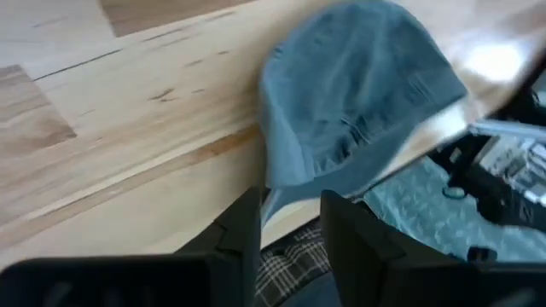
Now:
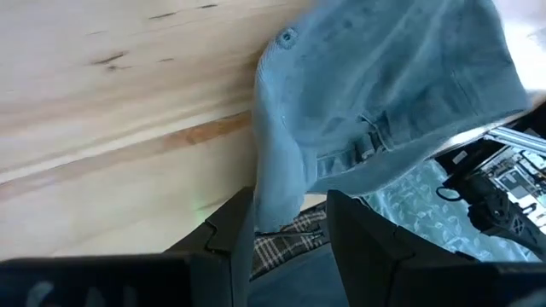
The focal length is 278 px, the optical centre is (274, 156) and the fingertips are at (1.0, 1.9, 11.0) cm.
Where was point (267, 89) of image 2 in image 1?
[268, 94]
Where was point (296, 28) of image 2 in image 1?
[283, 44]
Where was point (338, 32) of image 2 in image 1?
[312, 47]
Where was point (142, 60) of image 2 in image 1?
[182, 93]
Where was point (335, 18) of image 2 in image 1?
[308, 38]
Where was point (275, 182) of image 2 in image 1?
[283, 175]
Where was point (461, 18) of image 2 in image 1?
[400, 34]
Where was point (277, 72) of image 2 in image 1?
[274, 79]
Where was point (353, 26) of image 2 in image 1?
[322, 42]
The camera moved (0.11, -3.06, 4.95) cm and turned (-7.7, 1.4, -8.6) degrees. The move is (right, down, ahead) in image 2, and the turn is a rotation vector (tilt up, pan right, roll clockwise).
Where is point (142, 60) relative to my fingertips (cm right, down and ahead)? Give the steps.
Same point in image 1: (182, 93)
Lens distortion: small
Without the rotation = (182, 93) rotated by (7.7, -1.4, 8.6) degrees = (184, 37)
Shift in x = 184 - 142 = 42 px
Pixels from centre = 184 - 274 = -90 px
Depth = (focal length * move right - pixels from centre * move ahead) / shift = (278 * 0.11 - (-90) * 4.95) / 42 = (30.58 - (-445.5)) / 42 = 476.08 / 42 = 11.3 cm
Right of the camera = (x - centre x) * depth / focal length = (142 - 274) * 11.3 / 278 = -5.4 cm
Down from the camera = (y - centre y) * depth / focal length = (60 - 156) * 11.3 / 278 = -3.9 cm
From the fingertips = (right, down, depth) - fingertips = (-5.4, -3.9, 11.3) - (1.0, 1.9, 11.0) = (-6.4, -5.8, 0.3) cm
Would closing now pinch that exact spot? no
